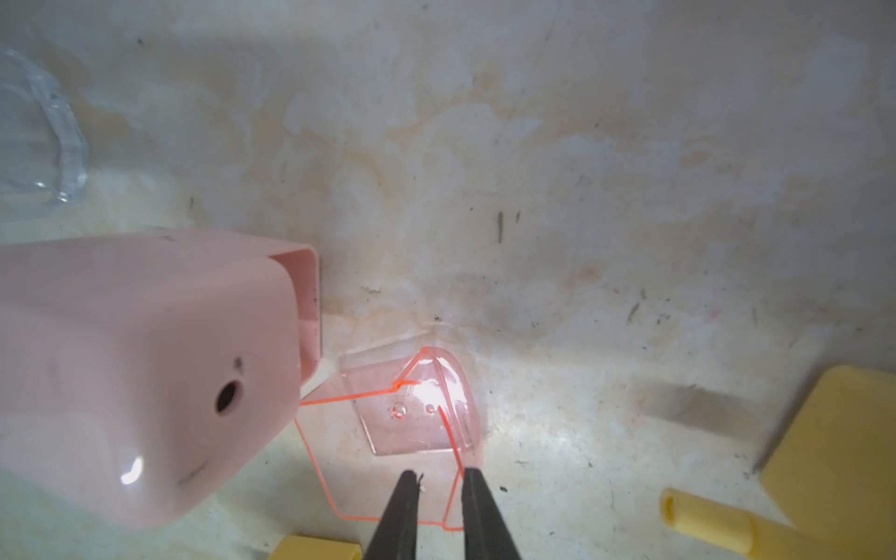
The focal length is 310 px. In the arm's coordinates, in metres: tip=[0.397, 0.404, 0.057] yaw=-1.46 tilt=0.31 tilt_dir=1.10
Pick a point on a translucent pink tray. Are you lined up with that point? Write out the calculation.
Translucent pink tray: at (387, 418)
Going straight down, the gripper lands at: (469, 391)
Gap right in the image ≈ -0.038 m
Gap up in the image ≈ -0.021 m
Image right, in the arm's axes = (cos(yaw), sin(yaw)) = (cos(-1.46), sin(-1.46)) = (0.111, -0.994)
Image up, in the arm's axes = (-sin(yaw), cos(yaw)) = (0.994, 0.111)
Move = gap right × image right + gap up × image up = -0.038 × (0.111, -0.994) + (-0.021) × (0.994, 0.111) = (-0.025, 0.035) m
Target = tip + move = (0.397, 0.404) + (-0.025, 0.035) = (0.372, 0.439) m
Length of the move = √((-0.025)² + 0.035²) = 0.043 m
Lined up (within 0.02 m)? 0.043 ≥ 0.02, so no
